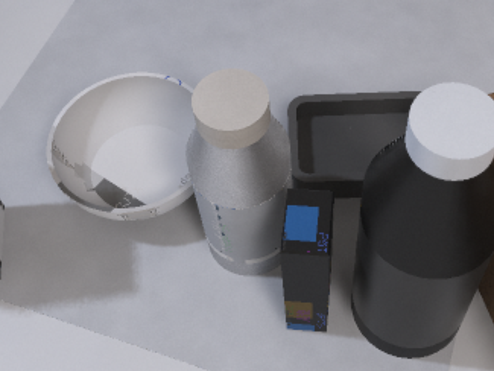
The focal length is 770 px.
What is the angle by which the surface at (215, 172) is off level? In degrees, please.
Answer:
68
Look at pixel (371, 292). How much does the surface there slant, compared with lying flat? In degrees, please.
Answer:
90
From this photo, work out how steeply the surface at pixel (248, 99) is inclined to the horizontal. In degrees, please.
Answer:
0
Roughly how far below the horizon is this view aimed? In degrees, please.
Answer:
60
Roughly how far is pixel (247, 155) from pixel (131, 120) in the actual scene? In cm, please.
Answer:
14
